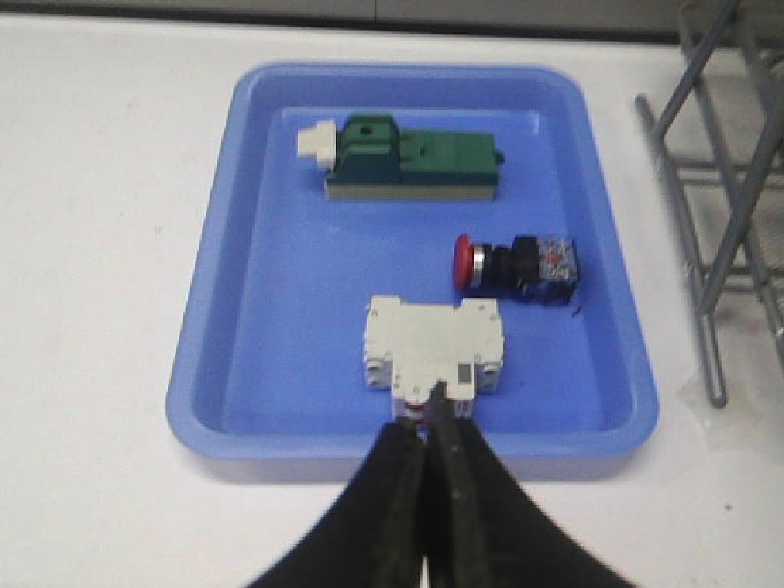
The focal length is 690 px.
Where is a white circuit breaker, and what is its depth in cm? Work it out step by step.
Pixel: (419, 344)
Endpoints: (364, 357), (502, 359)
Size in the image = sqrt((502 - 364)**2 + (359 - 357)**2) = 138 px
Actual size ~ 7.5 cm
Depth = focal length * actual size / size in the image = 690 * 7.5 / 138 = 37.5 cm
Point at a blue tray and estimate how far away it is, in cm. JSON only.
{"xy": [270, 380], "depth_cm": 40.4}
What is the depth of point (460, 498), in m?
0.09
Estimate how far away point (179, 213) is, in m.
0.48
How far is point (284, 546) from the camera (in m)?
0.35
